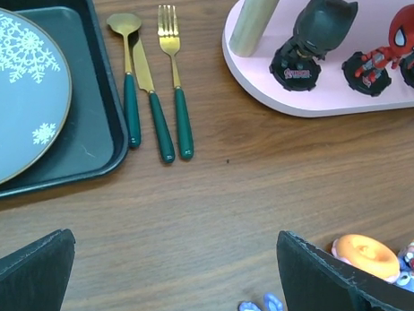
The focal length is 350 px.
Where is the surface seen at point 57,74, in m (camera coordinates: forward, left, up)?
(0.350, 0.150, 0.082)

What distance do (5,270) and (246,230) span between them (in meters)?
0.272

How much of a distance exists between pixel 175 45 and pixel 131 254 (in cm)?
24.6

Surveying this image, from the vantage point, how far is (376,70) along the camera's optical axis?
405 millimetres

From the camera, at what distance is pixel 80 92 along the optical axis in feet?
1.210

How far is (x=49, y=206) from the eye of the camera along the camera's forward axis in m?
0.315

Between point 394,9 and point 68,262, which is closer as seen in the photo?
point 68,262

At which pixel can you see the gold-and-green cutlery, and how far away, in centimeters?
(161, 125), 36.1 centimeters

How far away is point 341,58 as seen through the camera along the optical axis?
423 mm

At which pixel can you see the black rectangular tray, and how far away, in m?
(94, 133), 0.352 m

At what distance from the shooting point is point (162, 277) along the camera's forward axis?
309 mm

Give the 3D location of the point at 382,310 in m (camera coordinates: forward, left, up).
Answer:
(0.068, -0.035, -0.031)

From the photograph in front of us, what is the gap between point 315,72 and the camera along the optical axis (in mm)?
399

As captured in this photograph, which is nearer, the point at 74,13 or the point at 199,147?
the point at 199,147

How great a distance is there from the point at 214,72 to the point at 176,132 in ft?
0.304

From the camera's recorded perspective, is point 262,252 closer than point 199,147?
Yes

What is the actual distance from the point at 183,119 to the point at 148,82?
0.061m

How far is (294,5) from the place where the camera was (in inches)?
17.45

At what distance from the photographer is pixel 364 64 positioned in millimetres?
401
